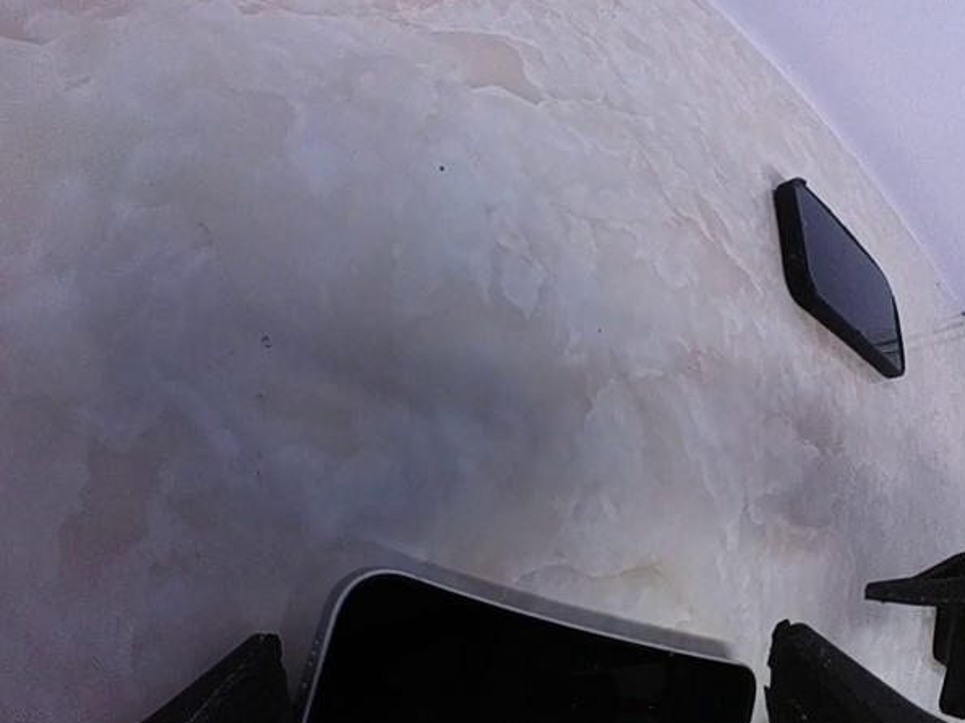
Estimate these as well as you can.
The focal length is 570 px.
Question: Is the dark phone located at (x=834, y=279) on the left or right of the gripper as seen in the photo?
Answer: right

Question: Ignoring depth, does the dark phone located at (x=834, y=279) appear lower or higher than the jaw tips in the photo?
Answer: higher

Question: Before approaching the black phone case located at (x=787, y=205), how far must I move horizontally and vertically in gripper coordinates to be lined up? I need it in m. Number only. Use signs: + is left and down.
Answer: [-0.136, -0.055]

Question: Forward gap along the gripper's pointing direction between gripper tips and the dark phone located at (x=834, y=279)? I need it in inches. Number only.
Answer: 7.9

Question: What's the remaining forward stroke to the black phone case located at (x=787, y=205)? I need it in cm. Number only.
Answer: 21.3

